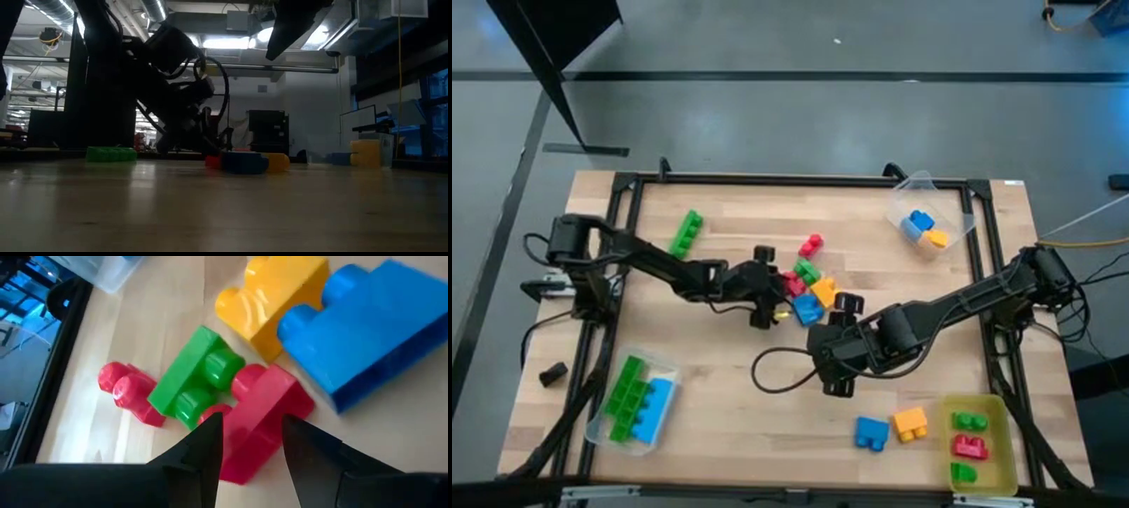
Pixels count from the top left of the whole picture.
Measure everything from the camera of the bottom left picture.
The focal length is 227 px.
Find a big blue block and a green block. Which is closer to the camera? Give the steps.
Big blue block: at (370, 329), depth ≈ 10.0 cm
Green block: at (192, 382), depth ≈ 14.8 cm
Depths: 10.0 < 14.8
Answer: big blue block
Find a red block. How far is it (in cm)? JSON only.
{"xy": [262, 420], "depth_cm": 11.2}
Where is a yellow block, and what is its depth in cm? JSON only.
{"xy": [269, 294], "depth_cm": 13.8}
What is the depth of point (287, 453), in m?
0.095
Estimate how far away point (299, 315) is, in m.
0.126
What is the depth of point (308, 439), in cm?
7.6
